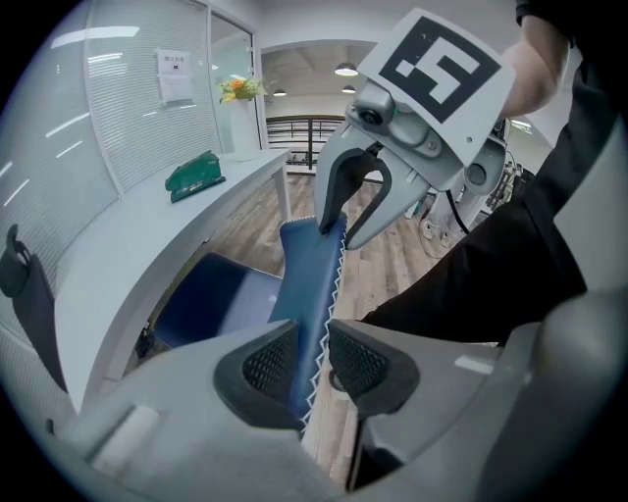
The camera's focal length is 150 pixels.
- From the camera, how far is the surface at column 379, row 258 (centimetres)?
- I'd say 117.1 centimetres.
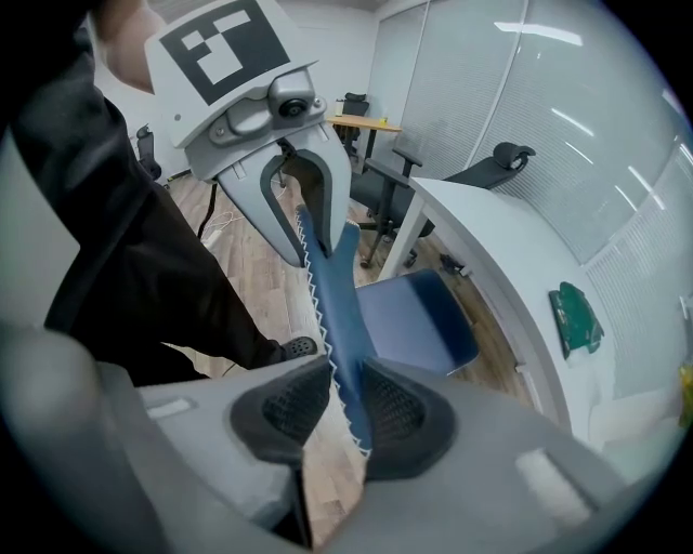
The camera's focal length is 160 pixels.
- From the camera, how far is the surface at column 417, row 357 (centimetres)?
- I'd say 44.9 centimetres.
